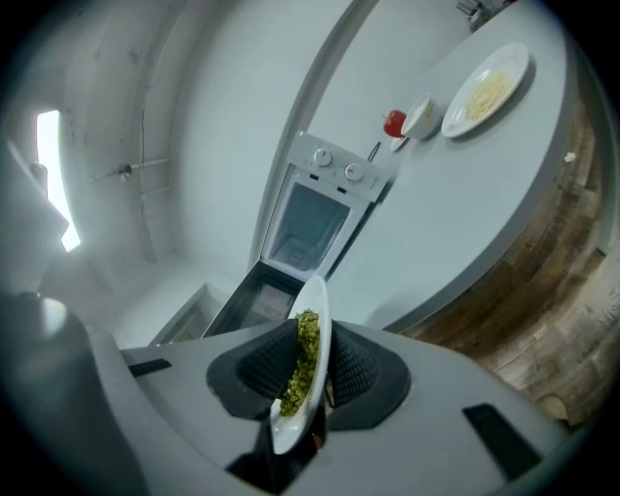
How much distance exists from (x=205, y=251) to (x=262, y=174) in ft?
5.27

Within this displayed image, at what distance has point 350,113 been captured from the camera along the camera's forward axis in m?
0.97

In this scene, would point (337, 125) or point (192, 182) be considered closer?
point (337, 125)

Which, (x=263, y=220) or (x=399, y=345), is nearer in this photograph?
(x=399, y=345)

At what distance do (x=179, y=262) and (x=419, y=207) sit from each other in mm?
3226

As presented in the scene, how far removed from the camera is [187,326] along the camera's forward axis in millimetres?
2834

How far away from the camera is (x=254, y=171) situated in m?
1.32

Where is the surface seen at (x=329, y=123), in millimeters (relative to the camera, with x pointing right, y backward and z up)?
(166, -1057, 1079)

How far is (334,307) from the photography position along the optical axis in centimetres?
33.3

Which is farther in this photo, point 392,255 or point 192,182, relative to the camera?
point 192,182

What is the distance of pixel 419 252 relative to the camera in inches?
5.96

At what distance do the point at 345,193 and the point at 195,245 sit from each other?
257.6cm

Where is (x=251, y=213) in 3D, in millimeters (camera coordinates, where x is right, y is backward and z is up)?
(-650, -1567, 382)

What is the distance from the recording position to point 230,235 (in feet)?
5.87

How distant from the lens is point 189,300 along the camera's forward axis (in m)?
1.83

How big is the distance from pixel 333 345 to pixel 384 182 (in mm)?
350

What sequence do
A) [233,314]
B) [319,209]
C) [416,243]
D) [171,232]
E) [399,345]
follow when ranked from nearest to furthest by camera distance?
[399,345], [416,243], [233,314], [319,209], [171,232]

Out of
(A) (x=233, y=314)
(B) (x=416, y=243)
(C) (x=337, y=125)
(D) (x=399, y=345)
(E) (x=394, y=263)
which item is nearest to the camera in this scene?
(D) (x=399, y=345)

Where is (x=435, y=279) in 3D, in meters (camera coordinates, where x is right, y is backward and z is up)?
(0.118, -0.113, -0.030)

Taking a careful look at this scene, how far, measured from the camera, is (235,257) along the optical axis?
198.0 centimetres

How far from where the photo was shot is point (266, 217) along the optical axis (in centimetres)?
169.4

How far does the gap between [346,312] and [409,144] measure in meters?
0.43

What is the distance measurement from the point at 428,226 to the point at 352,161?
0.769ft
